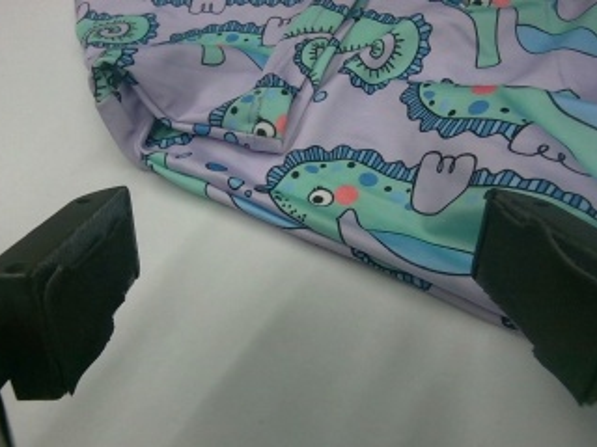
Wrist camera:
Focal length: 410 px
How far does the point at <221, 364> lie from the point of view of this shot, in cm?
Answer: Looks like 12 cm.
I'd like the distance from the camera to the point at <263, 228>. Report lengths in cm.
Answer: The point at <263, 228> sits about 15 cm away.
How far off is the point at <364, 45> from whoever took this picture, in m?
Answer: The camera is 0.18 m from the point at <364, 45>.
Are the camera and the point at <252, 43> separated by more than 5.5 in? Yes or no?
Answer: yes
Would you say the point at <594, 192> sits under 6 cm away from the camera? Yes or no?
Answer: no
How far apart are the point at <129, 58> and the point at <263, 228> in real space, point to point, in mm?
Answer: About 86 mm apart.
